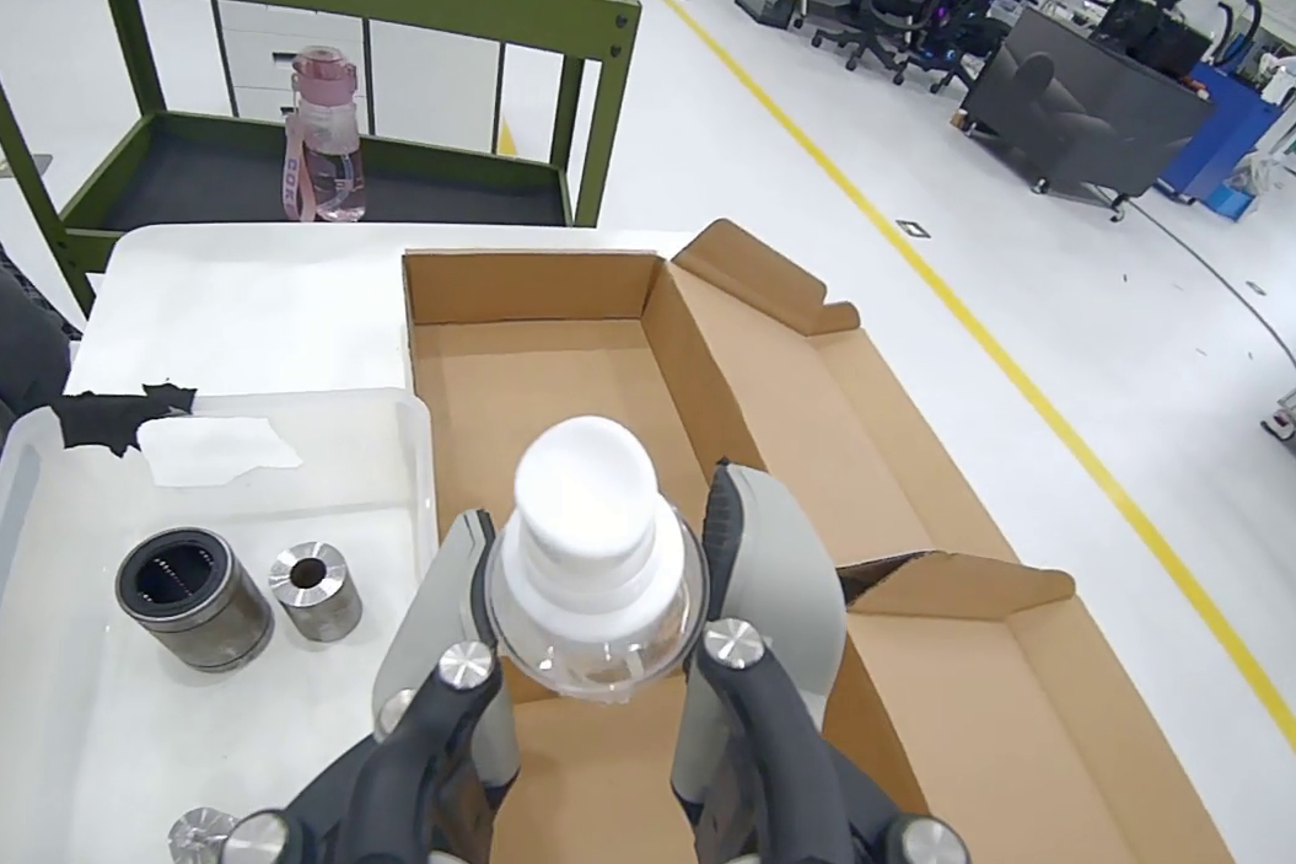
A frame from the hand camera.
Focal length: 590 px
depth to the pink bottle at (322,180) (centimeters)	82
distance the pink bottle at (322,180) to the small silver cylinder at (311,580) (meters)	0.76
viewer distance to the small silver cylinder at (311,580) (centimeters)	32
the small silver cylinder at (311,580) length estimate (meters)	0.06
